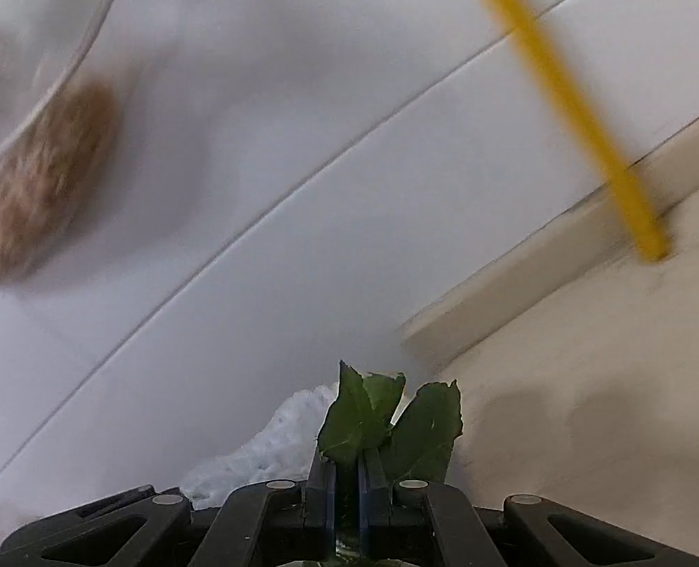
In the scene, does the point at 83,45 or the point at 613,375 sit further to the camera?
the point at 613,375

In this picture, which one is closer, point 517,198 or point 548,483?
point 548,483

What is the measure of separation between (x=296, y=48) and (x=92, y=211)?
157 mm

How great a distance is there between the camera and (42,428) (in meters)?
0.38

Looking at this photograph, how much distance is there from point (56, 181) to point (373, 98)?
18.9 centimetres

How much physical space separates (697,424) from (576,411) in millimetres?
74

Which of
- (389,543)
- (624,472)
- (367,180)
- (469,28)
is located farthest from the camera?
(367,180)

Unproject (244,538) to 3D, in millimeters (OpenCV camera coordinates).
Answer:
(-16, 38, 71)

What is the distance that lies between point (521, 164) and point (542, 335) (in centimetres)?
11.2

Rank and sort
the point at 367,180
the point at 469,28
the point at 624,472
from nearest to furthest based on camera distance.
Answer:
the point at 624,472 → the point at 469,28 → the point at 367,180

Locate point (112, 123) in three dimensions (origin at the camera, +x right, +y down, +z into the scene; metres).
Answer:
(-0.135, -0.095, 0.270)

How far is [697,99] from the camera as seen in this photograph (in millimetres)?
287

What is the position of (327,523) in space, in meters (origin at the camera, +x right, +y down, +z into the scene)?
(-0.004, 0.043, 0.087)

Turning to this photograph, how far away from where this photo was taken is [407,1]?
0.25 meters

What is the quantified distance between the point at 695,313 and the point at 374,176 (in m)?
0.21

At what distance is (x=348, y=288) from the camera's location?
343mm

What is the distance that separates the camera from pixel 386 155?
29.9 centimetres

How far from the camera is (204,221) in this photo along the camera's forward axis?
30.9cm

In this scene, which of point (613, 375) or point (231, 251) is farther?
point (231, 251)

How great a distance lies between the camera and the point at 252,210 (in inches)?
12.17

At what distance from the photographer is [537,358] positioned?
0.32 m

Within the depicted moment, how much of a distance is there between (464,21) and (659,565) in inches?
10.94

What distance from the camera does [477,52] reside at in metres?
0.27
